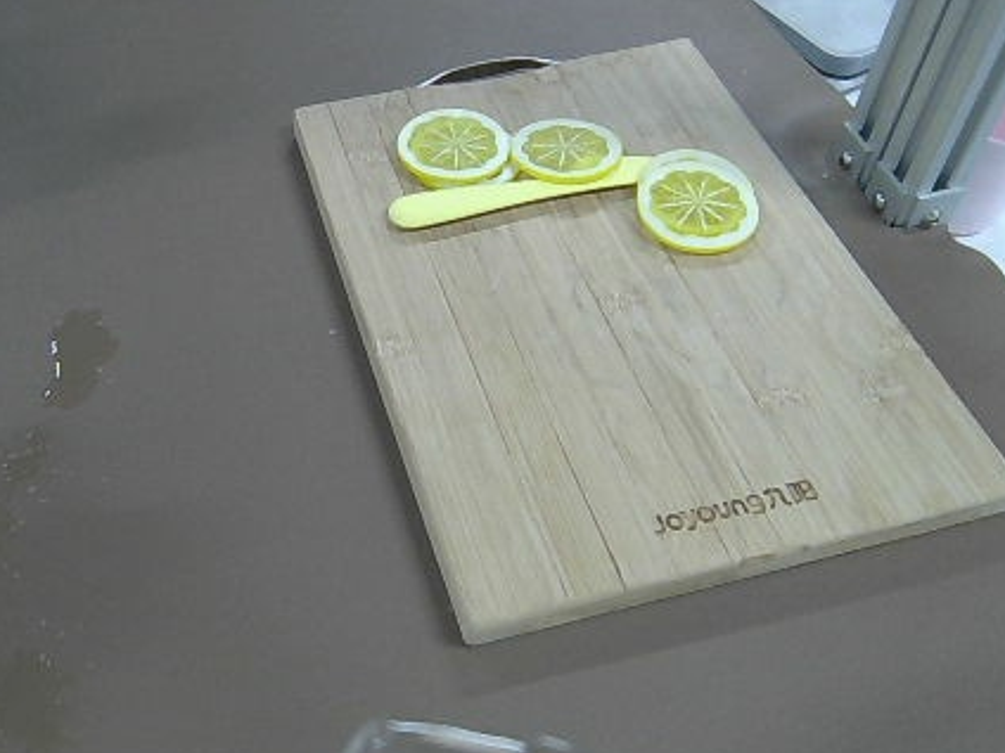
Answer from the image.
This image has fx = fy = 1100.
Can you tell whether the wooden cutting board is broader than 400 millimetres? no
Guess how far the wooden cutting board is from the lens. Estimated at 471 millimetres.
